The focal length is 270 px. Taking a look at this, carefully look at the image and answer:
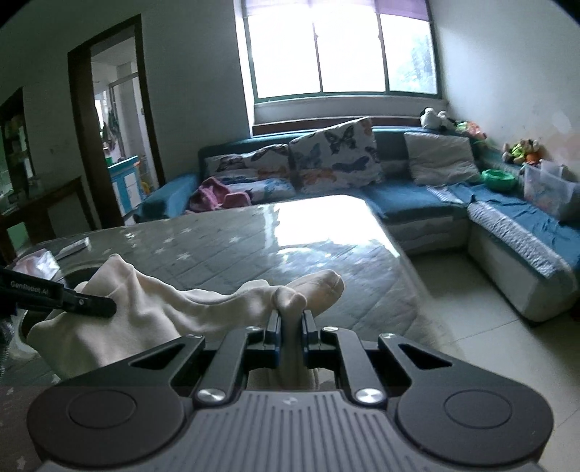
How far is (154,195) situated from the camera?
55.00 inches

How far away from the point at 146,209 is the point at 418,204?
1480 mm

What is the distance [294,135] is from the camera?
1841 millimetres

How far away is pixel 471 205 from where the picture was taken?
50.43 inches

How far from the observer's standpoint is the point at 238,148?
1825 millimetres

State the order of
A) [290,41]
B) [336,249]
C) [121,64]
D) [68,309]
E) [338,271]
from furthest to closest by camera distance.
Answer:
[121,64]
[290,41]
[336,249]
[338,271]
[68,309]

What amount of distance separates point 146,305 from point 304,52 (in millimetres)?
2783

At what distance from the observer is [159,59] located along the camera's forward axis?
1490mm

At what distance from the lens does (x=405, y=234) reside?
1.380 metres

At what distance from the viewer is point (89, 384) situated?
0.154ft

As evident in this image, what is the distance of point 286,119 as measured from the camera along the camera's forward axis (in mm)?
2336

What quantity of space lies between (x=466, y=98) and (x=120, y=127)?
14.452ft

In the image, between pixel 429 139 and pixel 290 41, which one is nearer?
pixel 429 139

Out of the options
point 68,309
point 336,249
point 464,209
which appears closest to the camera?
point 68,309

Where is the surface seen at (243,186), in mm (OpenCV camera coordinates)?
(-298, -420, 1647)

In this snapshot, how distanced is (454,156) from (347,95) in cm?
125.3

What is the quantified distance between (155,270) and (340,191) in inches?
55.78

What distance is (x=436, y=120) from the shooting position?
173.3 centimetres

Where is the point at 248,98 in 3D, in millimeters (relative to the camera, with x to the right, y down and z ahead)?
(-345, -1242, 1894)

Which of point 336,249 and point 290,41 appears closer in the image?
point 336,249

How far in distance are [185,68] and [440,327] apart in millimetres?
2194

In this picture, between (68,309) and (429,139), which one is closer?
(68,309)

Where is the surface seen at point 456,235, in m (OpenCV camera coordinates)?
(0.983, -0.103, 1.379)
